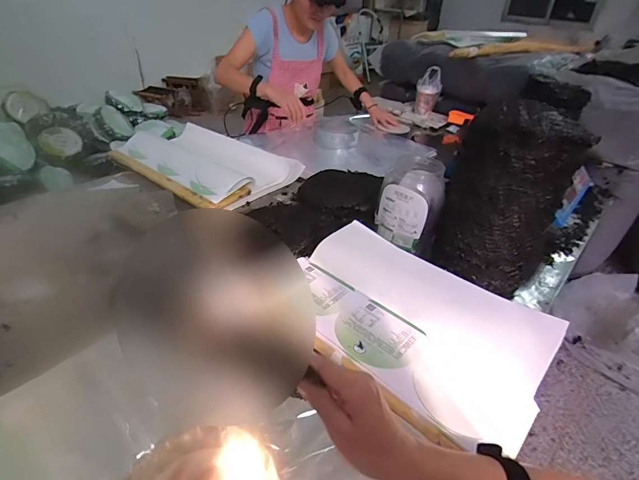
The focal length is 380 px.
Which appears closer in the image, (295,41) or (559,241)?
(559,241)

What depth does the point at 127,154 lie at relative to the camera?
3.875 ft

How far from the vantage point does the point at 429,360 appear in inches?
24.45

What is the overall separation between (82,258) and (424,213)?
0.765 metres

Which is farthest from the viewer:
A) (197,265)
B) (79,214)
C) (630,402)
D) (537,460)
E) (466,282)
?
(630,402)

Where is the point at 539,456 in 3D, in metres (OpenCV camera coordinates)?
(0.689, 0.678, 1.196)

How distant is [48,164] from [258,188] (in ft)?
3.211

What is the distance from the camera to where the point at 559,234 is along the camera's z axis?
1.039 metres

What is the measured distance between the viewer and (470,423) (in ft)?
1.727

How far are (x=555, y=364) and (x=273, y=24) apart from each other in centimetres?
168.2

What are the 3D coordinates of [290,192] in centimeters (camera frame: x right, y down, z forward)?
(-8.8, -14.4, 114.6)

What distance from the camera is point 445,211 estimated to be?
83.5 centimetres

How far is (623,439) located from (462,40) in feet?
5.680

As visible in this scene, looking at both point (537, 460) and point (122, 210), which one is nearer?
point (122, 210)

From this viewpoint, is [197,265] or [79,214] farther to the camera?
[79,214]

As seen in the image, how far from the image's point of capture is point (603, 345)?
61.23 inches

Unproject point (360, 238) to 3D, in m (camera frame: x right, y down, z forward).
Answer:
(0.094, -0.005, 0.882)

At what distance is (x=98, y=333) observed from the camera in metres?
0.698

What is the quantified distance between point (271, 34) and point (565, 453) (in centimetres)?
173.0

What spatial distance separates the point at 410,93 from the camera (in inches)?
74.10

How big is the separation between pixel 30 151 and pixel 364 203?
1342mm

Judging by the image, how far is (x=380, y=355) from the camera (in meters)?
0.622

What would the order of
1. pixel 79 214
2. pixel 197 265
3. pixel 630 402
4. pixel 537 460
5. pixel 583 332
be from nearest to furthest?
pixel 197 265, pixel 79 214, pixel 537 460, pixel 630 402, pixel 583 332
